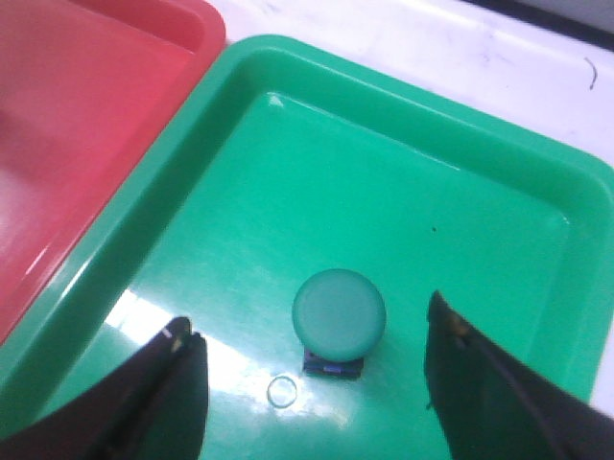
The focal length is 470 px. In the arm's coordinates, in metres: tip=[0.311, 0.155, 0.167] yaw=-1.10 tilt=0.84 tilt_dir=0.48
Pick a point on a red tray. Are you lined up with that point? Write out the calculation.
Red tray: pixel (97, 72)
Going straight down, the gripper lands at: (321, 409)
Gap right in the image ≈ -0.148 m
Gap up in the image ≈ 0.220 m
Image right, in the arm's axes = (cos(yaw), sin(yaw)) = (cos(-1.10), sin(-1.10)) = (0.454, -0.891)
Image up, in the arm's axes = (-sin(yaw), cos(yaw)) = (0.891, 0.454)
Move = gap right × image right + gap up × image up = -0.148 × (0.454, -0.891) + 0.220 × (0.891, 0.454) = (0.129, 0.232) m
Goal = tip + move = (0.311, 0.155) + (0.129, 0.232) = (0.440, 0.387) m
Distance to move = √(0.129² + 0.232²) = 0.265 m
Lined up (within 0.02 m)? 0.265 ≥ 0.02, so no
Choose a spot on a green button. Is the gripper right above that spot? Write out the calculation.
Green button: pixel (338, 310)
Going straight down, the gripper lands at: (321, 409)
Gap right in the image ≈ 0.008 m
Gap up in the image ≈ 0.029 m
Image right, in the arm's axes = (cos(yaw), sin(yaw)) = (cos(-1.10), sin(-1.10)) = (0.454, -0.891)
Image up, in the arm's axes = (-sin(yaw), cos(yaw)) = (0.891, 0.454)
Move = gap right × image right + gap up × image up = 0.008 × (0.454, -0.891) + 0.029 × (0.891, 0.454) = (0.029, 0.006) m
Goal = tip + move = (0.311, 0.155) + (0.029, 0.006) = (0.340, 0.161) m
Distance to move = √(0.029² + 0.006²) = 0.030 m
Lined up (within 0.02 m)? 0.030 ≥ 0.02, so no
